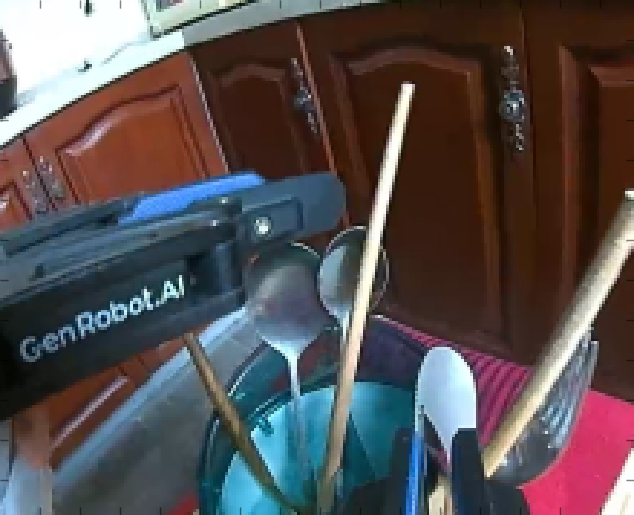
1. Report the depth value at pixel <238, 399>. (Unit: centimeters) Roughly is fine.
22 centimeters
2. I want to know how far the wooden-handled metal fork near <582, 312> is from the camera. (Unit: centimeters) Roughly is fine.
8 centimeters
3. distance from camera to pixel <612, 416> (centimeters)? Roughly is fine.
22 centimeters
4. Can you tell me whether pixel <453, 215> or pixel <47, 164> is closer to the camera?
pixel <453, 215>
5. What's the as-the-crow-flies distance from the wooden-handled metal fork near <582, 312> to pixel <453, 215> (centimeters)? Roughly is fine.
71 centimeters
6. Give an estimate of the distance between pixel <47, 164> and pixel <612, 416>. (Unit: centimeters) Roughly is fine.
103 centimeters
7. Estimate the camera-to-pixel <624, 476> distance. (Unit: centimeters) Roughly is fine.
20 centimeters
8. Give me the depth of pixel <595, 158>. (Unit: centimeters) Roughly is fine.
53 centimeters
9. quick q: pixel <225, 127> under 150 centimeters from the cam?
yes
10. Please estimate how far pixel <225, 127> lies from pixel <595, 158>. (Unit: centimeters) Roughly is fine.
82 centimeters
